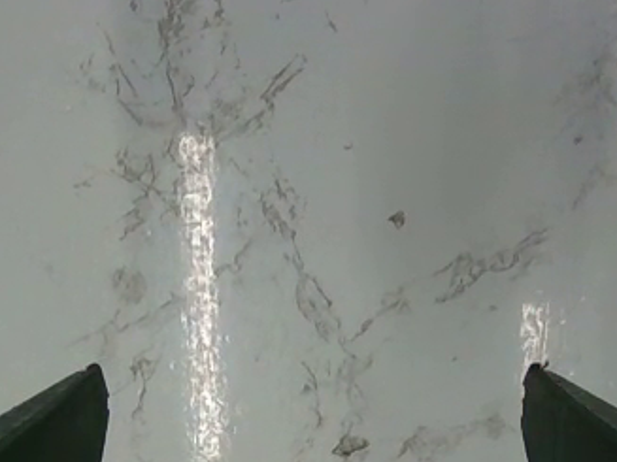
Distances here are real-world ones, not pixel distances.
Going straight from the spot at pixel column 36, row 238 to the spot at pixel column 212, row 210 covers 6.7 cm.
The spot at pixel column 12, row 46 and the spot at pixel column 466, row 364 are 18.4 cm apart.
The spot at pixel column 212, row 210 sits 24.7 cm from the camera.
